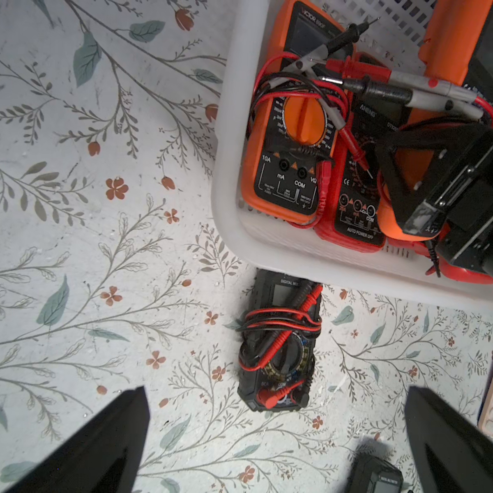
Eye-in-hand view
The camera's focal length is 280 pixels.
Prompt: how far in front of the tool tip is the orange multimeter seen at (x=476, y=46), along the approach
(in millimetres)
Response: approximately 179mm

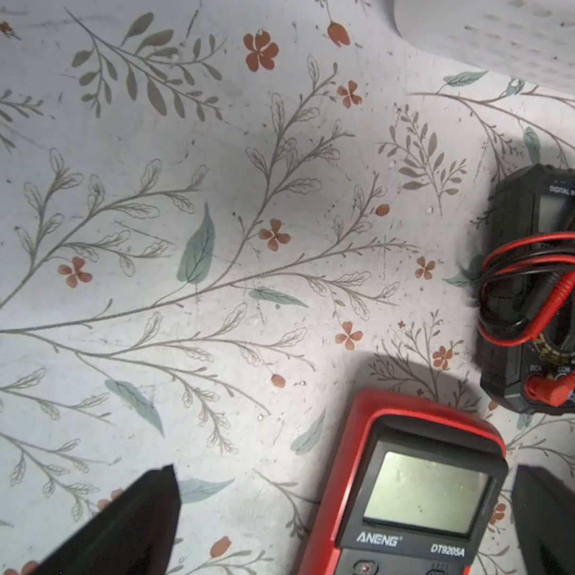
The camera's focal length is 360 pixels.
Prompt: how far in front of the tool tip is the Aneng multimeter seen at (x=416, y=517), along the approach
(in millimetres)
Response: approximately 48mm

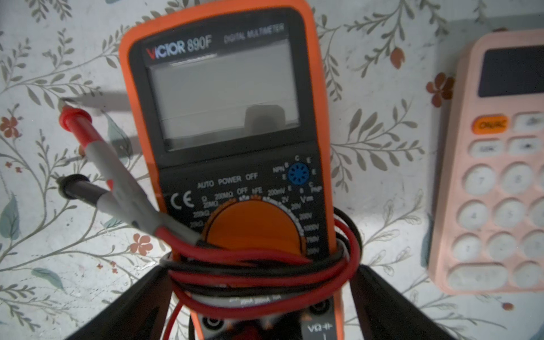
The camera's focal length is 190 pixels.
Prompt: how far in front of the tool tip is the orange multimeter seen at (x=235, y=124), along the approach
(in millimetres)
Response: approximately 14mm

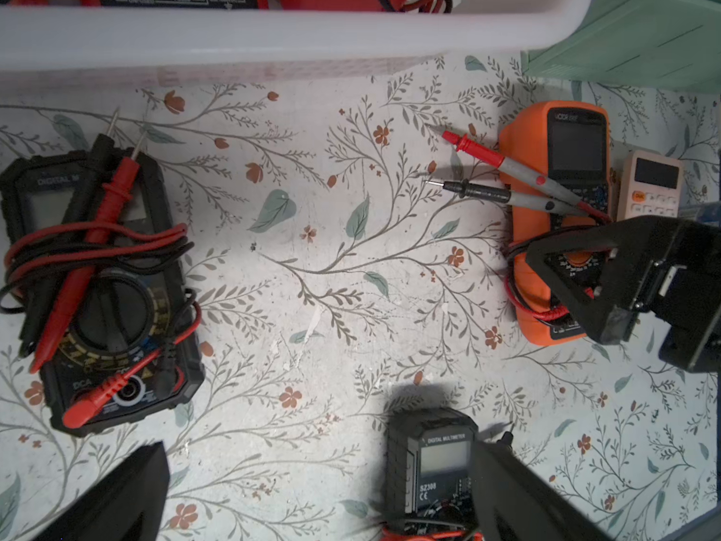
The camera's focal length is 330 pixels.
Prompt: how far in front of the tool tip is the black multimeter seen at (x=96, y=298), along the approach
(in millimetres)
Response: approximately 65mm

